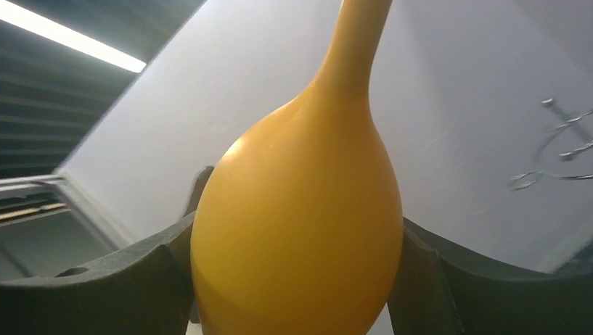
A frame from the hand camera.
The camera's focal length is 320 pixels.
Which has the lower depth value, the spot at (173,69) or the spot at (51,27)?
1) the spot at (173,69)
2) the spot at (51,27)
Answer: 1)
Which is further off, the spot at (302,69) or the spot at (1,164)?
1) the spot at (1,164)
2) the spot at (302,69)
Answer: 1)
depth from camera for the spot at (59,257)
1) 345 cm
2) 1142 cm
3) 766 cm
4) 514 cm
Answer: 1)
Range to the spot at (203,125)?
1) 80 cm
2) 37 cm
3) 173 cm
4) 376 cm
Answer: 1)
